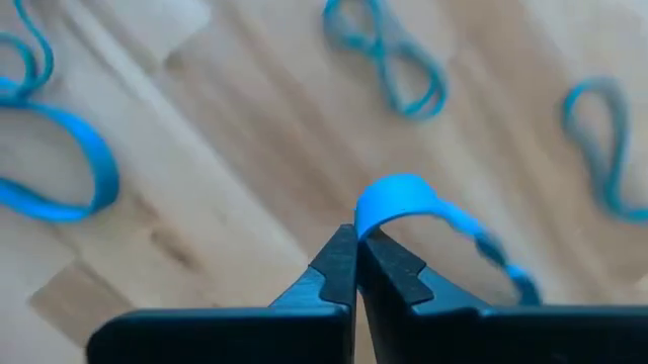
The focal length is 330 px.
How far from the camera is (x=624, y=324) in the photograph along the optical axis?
0.113 feet

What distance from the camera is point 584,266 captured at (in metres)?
0.18

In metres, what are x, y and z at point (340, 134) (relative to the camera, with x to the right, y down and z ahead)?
(0.005, -0.024, 0.165)

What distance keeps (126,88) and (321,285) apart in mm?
149

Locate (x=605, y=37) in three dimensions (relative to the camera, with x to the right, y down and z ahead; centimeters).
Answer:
(13.7, -7.2, 16.2)

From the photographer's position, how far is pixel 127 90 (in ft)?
0.52

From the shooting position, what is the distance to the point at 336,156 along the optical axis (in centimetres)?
16.7

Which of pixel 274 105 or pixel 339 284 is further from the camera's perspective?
pixel 274 105

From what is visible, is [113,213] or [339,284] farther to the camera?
[113,213]

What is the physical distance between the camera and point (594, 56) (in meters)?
0.16

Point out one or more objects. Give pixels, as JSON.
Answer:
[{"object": "blue rubber band", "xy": [406, 197]}]

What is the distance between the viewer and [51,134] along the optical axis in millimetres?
160

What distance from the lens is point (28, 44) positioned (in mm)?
152

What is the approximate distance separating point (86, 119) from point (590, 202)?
26.5 cm

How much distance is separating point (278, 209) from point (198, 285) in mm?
61

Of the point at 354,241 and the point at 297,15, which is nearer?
the point at 354,241

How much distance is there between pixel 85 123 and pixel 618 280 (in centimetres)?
29.7

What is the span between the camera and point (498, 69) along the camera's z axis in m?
0.16
